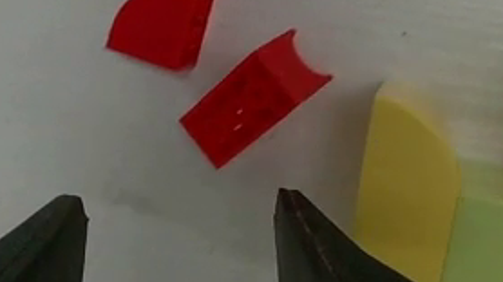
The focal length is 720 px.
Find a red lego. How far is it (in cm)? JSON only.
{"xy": [270, 82], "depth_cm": 16.1}
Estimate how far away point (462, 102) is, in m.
0.165
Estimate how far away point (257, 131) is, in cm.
16.6
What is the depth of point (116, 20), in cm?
17.2
